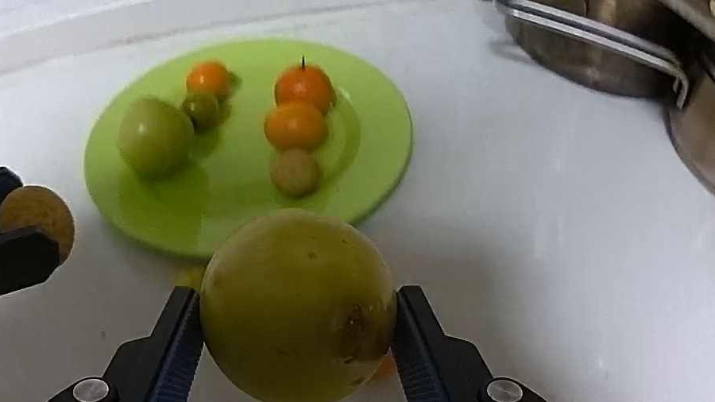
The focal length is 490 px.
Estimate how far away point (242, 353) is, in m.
0.098
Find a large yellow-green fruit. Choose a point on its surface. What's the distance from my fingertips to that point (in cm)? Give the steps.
Where the fingertips would meet: pixel (300, 299), depth: about 12.9 cm
Large yellow-green fruit: pixel (299, 307), depth: about 9.5 cm
Forward = object depth - fingertip depth = 9.5 - 12.9 = -3.4 cm
Right of the fingertips: about 0.0 cm
Down from the fingertips: about -0.8 cm
Straight-line distance = sqrt(forward^2 + right^2 + down^2) = sqrt((-3.4)^2 + 0.0^2 + (-0.8)^2) = 3.5 cm
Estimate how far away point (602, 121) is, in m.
0.334
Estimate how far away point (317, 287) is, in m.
0.096
